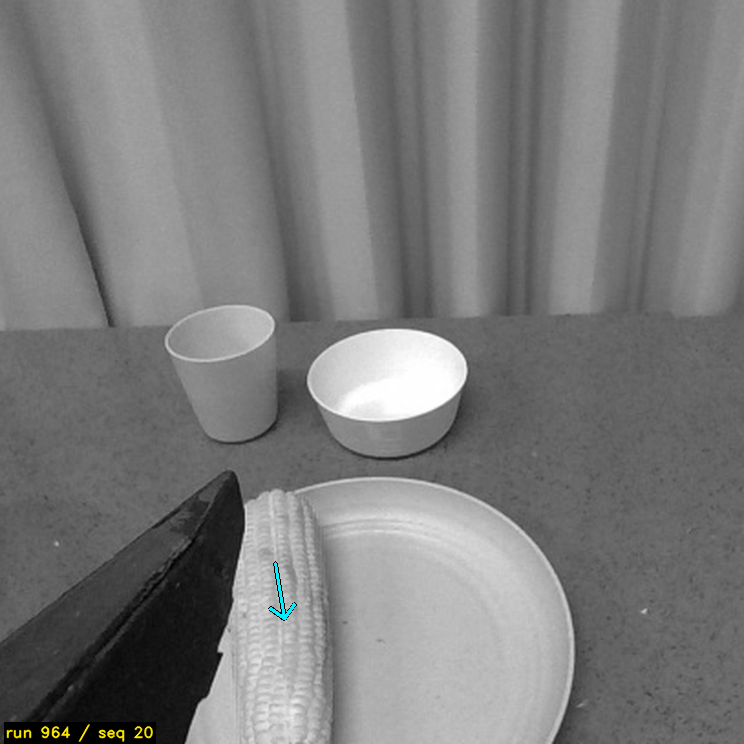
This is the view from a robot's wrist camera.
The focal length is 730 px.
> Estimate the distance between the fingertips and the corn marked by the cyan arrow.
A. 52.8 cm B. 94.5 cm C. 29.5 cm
C
